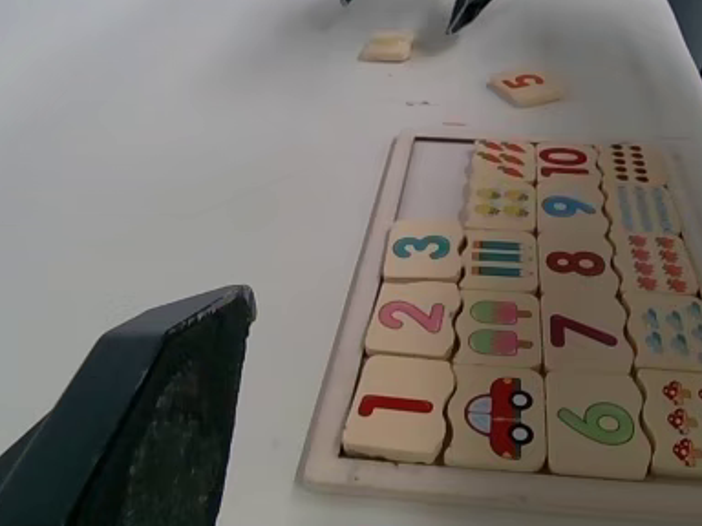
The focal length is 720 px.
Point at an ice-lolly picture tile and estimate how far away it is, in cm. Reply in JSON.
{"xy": [498, 404], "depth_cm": 21.2}
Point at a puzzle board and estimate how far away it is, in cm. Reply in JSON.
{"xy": [540, 355], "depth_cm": 22.9}
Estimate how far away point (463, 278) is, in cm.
26.2
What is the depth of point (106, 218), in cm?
29.5
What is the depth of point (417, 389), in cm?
21.6
